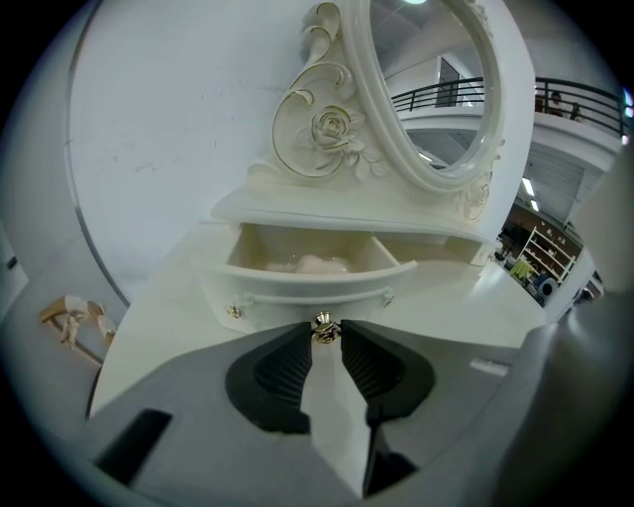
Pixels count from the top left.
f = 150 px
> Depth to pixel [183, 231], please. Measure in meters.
Roughly 0.259 m.
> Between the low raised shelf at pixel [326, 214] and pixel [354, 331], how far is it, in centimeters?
Roughly 10.1 cm.
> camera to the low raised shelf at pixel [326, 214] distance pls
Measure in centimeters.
Roughly 13.8 cm.
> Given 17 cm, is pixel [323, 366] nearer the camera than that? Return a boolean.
True
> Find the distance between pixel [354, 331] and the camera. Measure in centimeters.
Roughly 9.0 cm.
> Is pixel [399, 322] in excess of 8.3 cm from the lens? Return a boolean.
True
